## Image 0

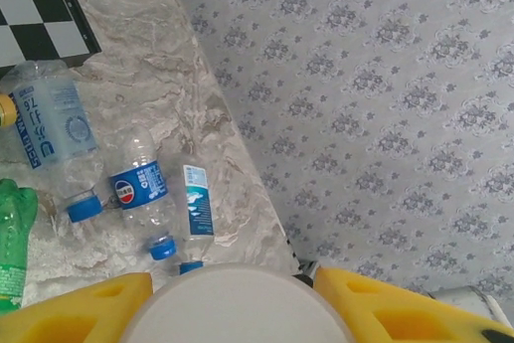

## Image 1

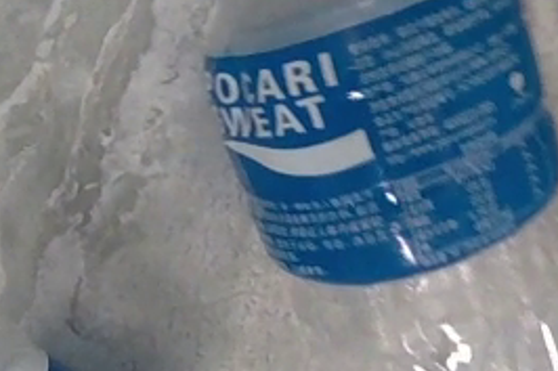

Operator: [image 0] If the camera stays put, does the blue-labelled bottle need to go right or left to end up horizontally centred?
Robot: right
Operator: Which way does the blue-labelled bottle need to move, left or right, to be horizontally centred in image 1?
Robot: left
